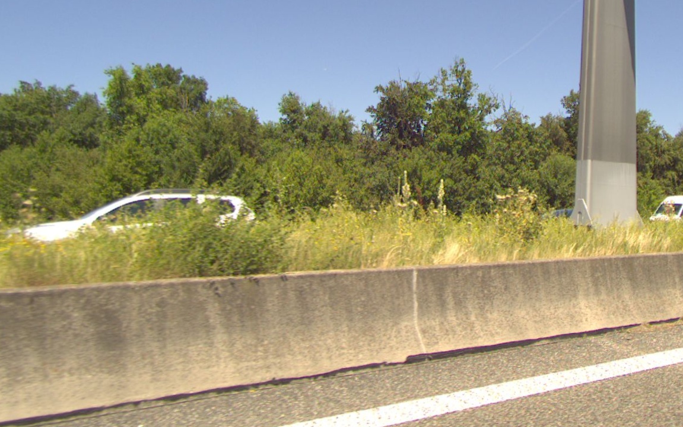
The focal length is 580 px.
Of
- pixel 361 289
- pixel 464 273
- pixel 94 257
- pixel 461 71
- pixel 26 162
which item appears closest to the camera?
pixel 94 257

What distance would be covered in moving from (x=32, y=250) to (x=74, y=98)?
69232mm

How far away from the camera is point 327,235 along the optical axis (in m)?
5.37

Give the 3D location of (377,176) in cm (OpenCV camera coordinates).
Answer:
(310, -297, 4835)

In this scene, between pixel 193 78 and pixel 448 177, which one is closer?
pixel 448 177

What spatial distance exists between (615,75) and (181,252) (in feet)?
24.5

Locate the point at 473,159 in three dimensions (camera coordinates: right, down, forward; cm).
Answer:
(1303, -512, 5617)

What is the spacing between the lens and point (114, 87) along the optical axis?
60600 millimetres

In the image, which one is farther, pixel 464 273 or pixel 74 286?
pixel 464 273

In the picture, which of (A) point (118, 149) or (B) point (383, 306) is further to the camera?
(A) point (118, 149)

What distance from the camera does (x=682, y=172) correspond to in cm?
7117

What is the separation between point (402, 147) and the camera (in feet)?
169

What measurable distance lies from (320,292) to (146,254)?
146 cm

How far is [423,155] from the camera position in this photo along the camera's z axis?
160 feet

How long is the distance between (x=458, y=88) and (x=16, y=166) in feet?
132

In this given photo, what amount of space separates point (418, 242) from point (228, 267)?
2.34 meters

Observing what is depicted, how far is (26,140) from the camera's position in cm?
6210

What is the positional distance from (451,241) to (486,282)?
1.01 meters

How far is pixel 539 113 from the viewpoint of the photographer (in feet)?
223

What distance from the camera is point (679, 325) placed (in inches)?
246

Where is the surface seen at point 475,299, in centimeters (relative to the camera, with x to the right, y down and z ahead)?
(130, 81, 558)

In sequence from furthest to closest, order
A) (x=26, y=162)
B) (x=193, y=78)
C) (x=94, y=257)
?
(x=193, y=78) → (x=26, y=162) → (x=94, y=257)

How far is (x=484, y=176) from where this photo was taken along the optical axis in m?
54.7
